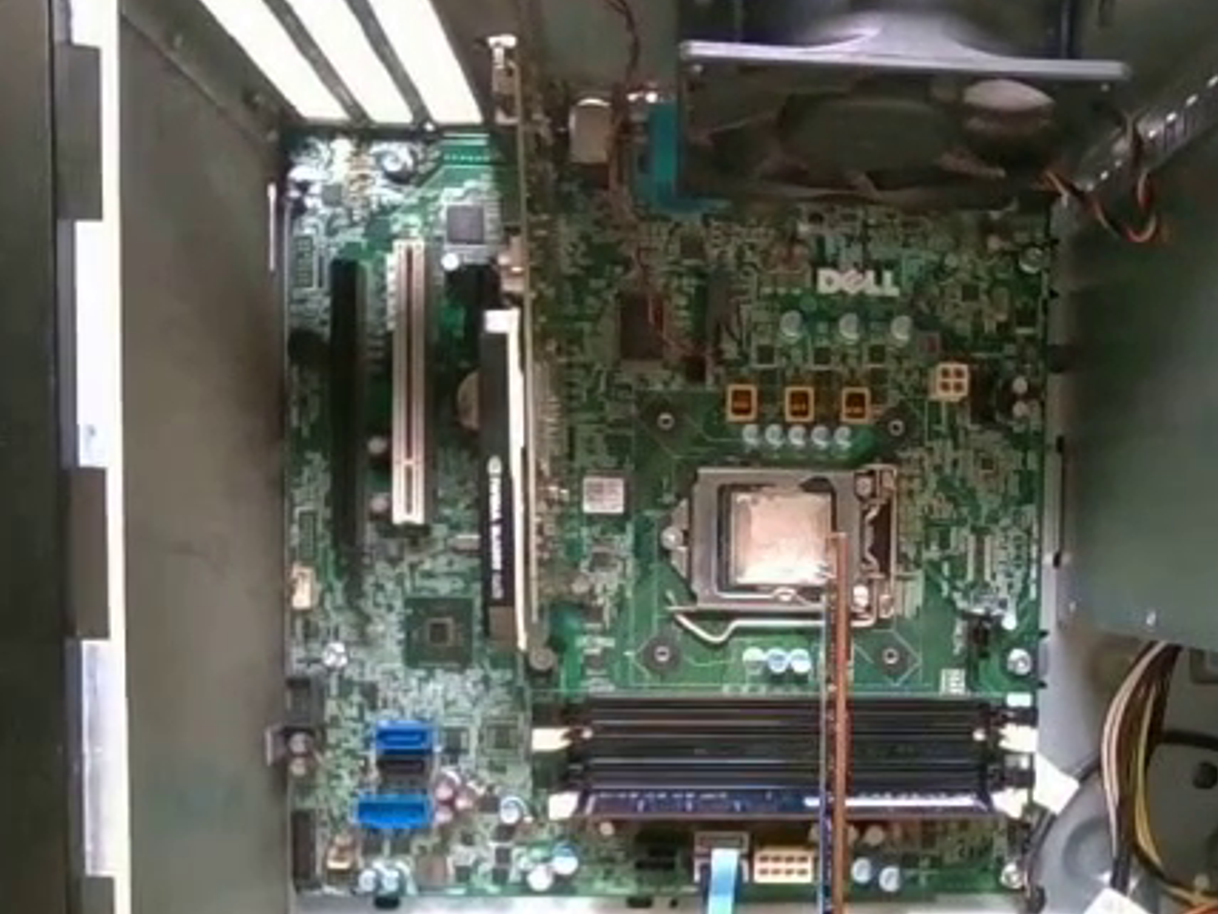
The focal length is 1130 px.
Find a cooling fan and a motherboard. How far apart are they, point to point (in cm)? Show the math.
Cooling fan: pixel (895, 66), depth ≈ 22.2 cm
Motherboard: pixel (599, 419), depth ≈ 36.3 cm
Offset in the image plane ≈ 8.9 cm
Depth offset = 36.3 - 22.2 = 14.1 cm
Distance = √(offset in the image plane² + depth offset²) = √(8.9² + 14.1²) = 16.7 cm
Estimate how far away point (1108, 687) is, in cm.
38.8
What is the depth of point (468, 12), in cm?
27.3
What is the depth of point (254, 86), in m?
0.32
